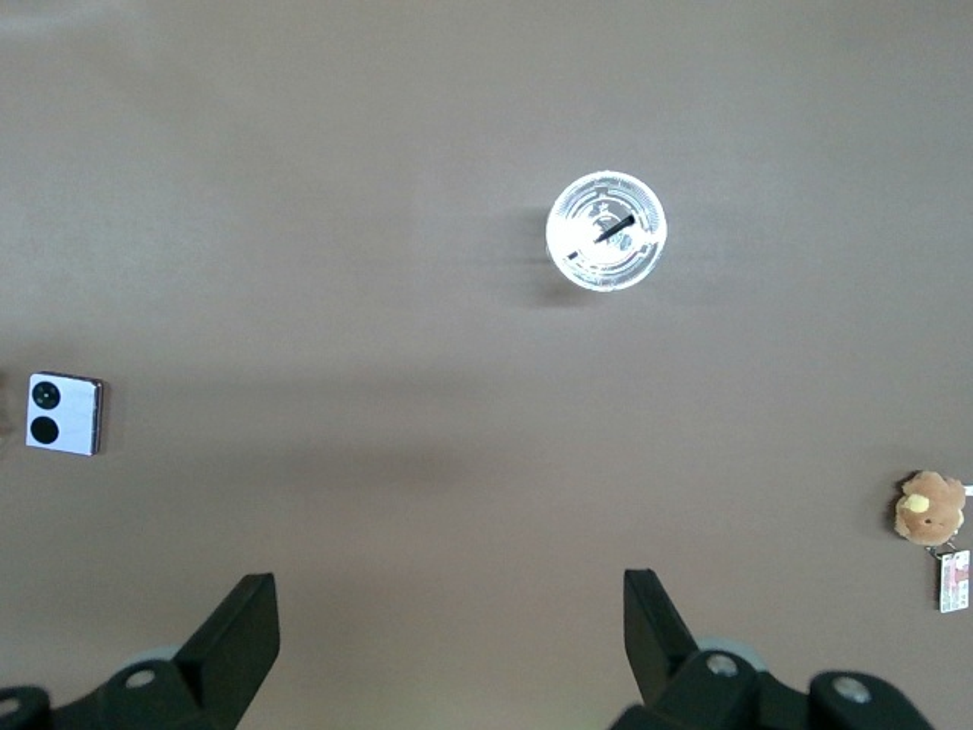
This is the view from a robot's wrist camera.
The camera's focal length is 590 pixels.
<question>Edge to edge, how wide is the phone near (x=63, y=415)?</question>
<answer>Just about 0.085 metres.</answer>
